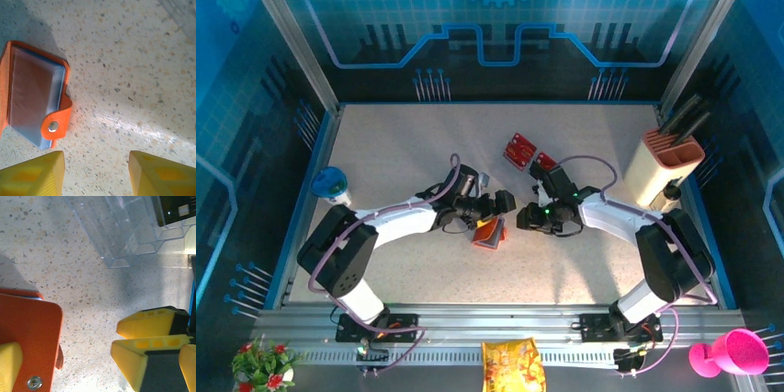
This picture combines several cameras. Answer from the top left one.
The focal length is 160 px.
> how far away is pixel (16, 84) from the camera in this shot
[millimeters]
Pixel (16, 84) sits about 160 millimeters away.
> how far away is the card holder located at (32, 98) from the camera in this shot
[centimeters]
Maybe 15.3 centimeters.
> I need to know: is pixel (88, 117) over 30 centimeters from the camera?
no
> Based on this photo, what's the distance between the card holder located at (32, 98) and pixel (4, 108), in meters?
The distance is about 0.040 meters.
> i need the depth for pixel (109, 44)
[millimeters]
Roughly 117 millimeters.
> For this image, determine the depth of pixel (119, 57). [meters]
0.115 meters or so.
